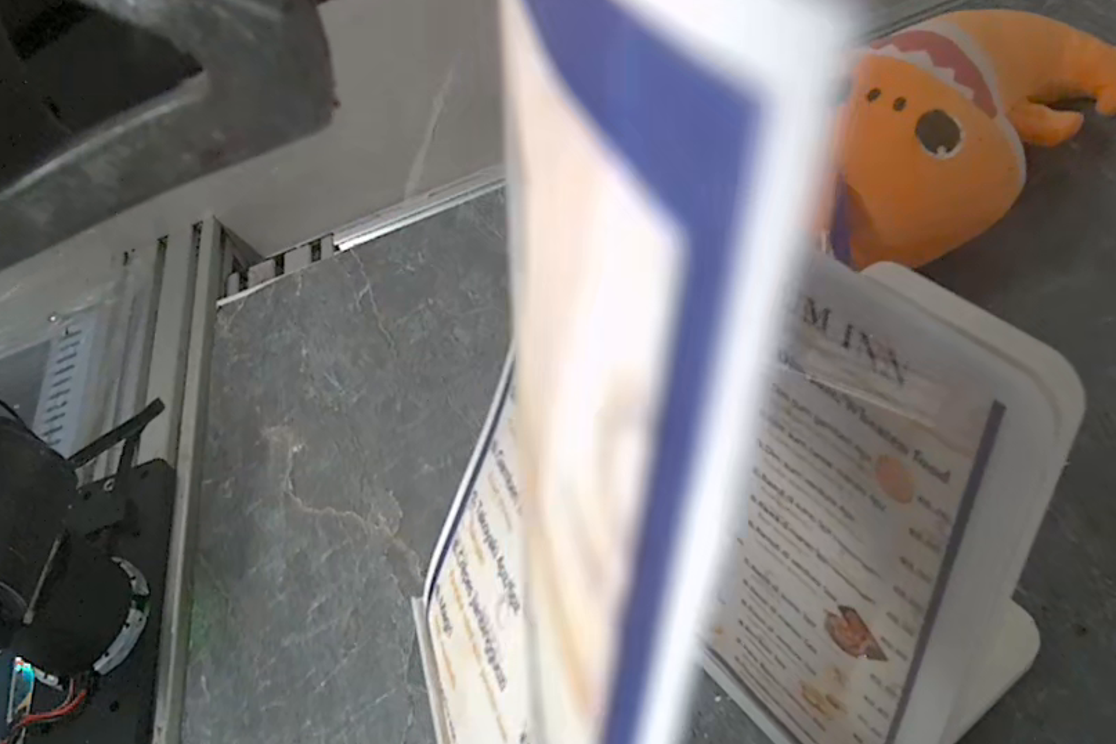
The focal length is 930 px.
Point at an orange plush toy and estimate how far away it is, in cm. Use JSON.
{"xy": [959, 86], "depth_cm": 43.9}
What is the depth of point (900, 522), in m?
0.253
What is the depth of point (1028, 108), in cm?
48.6
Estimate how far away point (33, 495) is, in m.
0.431
